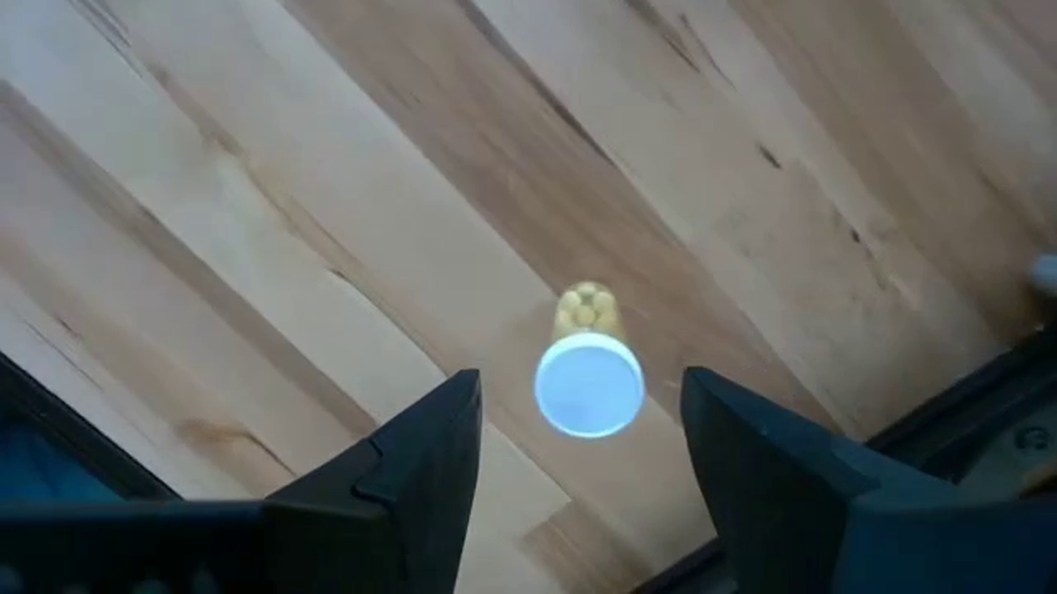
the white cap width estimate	2.6 cm
